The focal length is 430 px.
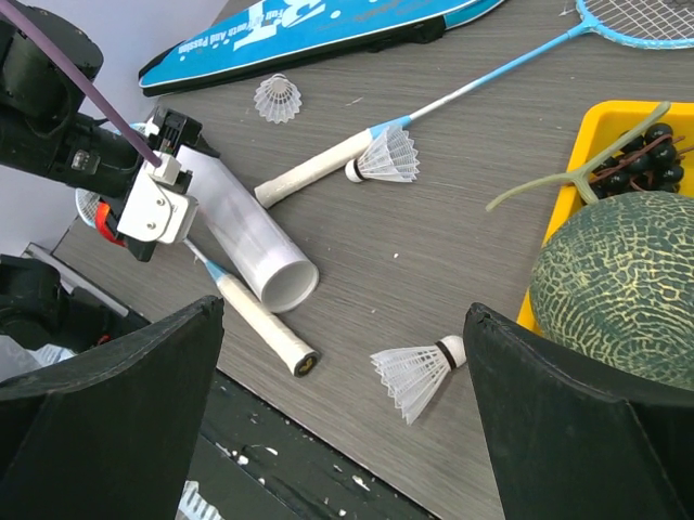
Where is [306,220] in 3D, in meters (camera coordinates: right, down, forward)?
(-0.050, -0.047, 0.505)

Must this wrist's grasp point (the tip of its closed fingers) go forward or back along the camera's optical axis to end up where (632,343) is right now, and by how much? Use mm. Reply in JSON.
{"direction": "forward", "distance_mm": 60}

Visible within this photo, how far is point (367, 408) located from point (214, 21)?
2.619 ft

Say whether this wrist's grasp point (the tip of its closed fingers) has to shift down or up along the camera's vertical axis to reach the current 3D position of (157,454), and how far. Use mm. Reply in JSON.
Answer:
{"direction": "down", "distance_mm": 28}

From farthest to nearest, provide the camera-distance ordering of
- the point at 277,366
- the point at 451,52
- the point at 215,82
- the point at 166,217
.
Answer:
the point at 215,82 → the point at 451,52 → the point at 277,366 → the point at 166,217

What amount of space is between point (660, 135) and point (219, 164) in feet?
1.538

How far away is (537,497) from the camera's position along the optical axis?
9.1 centimetres

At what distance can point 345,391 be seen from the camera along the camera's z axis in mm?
398

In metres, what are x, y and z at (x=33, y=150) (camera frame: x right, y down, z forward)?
(-0.238, -0.083, 0.317)

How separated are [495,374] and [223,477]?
381 mm

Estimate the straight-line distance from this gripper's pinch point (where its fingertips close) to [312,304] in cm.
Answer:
30.7

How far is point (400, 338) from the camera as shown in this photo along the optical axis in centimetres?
39.8

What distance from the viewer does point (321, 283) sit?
460 millimetres

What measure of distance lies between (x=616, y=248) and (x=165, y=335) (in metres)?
0.211

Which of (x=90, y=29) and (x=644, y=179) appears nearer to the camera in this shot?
(x=644, y=179)

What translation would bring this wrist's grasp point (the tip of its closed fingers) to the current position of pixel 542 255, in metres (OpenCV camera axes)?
(0.121, -0.021, 0.107)

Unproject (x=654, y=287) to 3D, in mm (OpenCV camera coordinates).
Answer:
(145, 13, 200)

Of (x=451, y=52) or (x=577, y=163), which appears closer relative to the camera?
(x=577, y=163)

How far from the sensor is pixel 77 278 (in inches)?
25.35

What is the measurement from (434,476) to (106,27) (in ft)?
2.851

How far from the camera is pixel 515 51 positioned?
0.480 metres

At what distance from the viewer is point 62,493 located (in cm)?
7.0

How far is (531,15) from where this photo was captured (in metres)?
0.492

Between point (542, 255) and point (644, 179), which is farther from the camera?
point (644, 179)

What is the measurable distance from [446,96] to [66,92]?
0.367m

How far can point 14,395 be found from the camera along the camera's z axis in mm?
62

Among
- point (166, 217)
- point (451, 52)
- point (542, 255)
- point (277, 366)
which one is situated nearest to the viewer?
point (542, 255)
